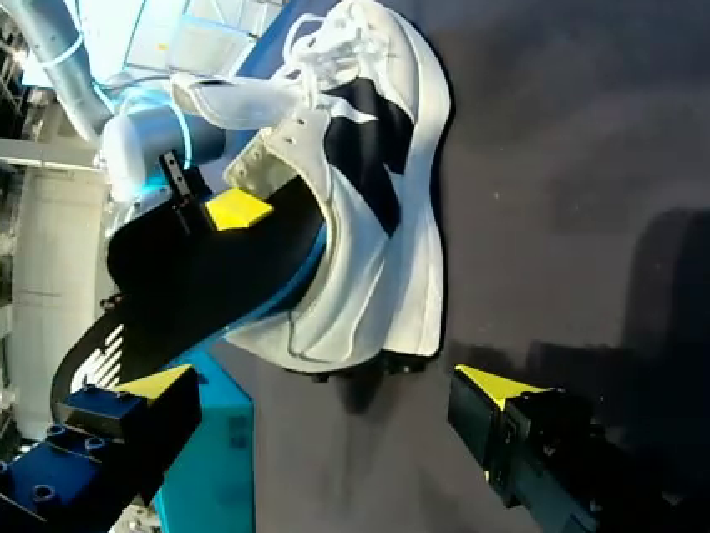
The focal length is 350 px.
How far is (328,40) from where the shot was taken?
197mm

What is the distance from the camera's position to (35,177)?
4.658 m

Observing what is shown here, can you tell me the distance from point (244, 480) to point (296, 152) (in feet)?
1.519

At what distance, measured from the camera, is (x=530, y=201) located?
166 millimetres

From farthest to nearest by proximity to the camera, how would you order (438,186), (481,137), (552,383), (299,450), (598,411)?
(299,450), (438,186), (481,137), (552,383), (598,411)

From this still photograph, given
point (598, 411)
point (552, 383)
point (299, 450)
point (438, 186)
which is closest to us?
point (598, 411)

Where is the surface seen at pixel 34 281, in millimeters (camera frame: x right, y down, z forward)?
(-6236, 461, 4801)

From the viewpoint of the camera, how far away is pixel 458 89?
20.5 centimetres

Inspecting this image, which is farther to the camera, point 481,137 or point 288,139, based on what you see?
point 481,137

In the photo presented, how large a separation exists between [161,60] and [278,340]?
426.6 centimetres

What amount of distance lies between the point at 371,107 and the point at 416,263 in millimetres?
94

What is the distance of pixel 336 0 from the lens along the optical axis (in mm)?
344

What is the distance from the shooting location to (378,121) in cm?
19.1

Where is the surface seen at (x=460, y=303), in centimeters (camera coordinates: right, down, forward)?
(6.1, 2.2, 20.0)

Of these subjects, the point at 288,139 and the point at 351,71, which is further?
the point at 351,71

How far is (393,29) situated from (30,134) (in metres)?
7.261

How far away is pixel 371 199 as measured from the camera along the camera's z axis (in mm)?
185

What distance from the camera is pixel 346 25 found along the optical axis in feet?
0.685

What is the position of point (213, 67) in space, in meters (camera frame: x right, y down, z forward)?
(-1.638, -2.319, 3.422)

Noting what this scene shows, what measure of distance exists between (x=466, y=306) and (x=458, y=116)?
0.389 ft

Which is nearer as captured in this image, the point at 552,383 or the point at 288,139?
the point at 552,383

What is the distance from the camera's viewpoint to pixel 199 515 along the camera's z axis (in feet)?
1.238

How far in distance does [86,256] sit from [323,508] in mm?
7363
